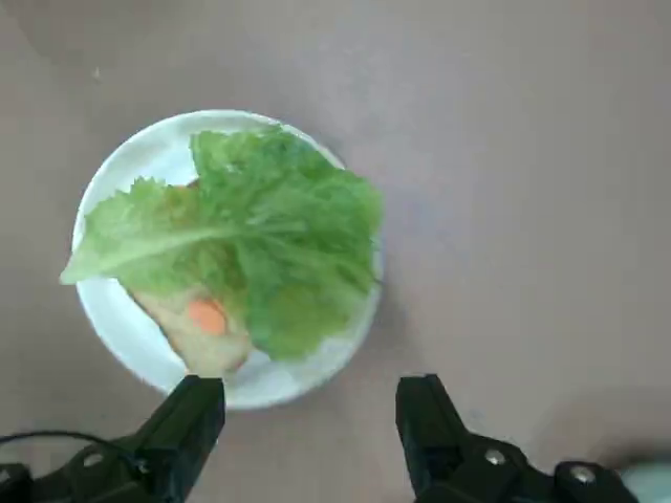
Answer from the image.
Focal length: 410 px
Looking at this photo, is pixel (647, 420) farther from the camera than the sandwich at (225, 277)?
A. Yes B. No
A
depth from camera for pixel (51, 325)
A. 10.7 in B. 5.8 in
A
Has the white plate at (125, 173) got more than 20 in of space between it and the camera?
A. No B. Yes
A
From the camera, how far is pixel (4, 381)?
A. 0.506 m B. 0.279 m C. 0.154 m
B
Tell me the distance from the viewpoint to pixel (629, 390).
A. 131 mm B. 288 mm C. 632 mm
B
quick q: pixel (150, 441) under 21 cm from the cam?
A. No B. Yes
B
